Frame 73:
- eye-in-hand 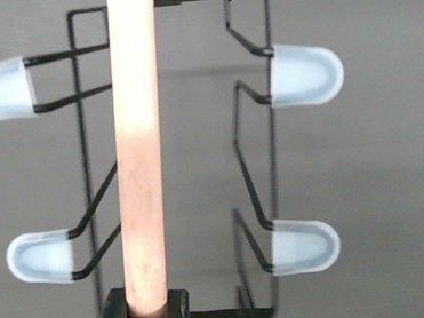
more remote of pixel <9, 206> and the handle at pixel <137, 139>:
pixel <9, 206>
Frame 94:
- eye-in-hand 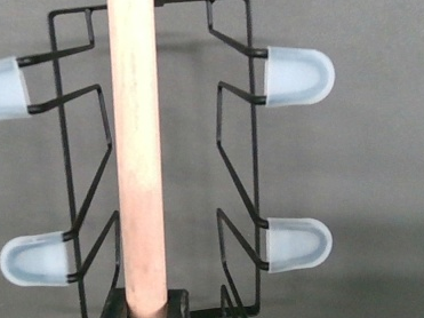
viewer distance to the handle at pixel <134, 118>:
13.0 centimetres
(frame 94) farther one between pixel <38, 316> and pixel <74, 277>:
pixel <38, 316>
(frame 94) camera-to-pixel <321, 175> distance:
39.3 centimetres
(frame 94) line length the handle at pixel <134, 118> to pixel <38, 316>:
31.9 centimetres
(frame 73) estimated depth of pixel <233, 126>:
53.6 centimetres
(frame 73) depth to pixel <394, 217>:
58.3 centimetres
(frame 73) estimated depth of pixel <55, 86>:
50.5 centimetres
